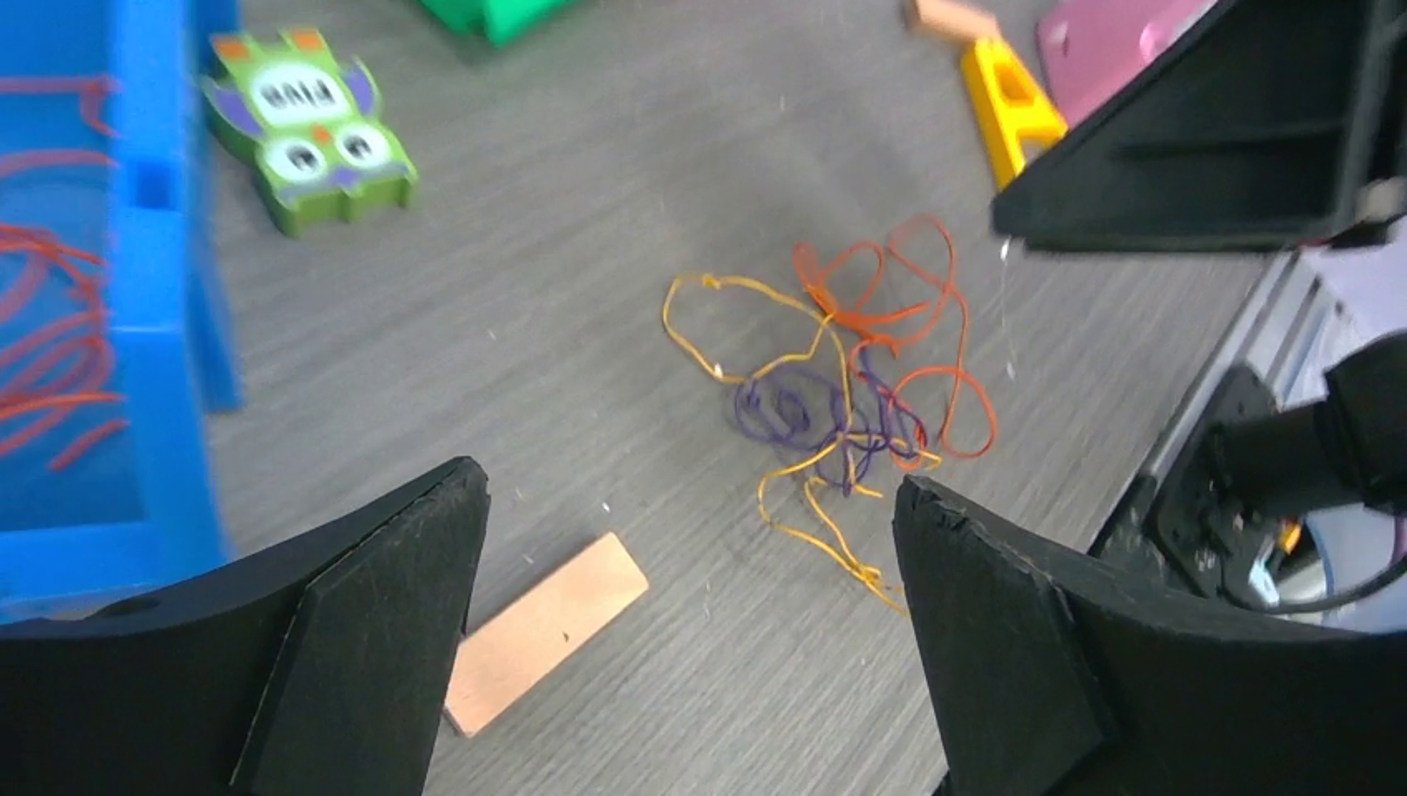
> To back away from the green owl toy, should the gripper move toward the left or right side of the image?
right
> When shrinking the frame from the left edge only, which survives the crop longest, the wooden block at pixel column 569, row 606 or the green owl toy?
the wooden block
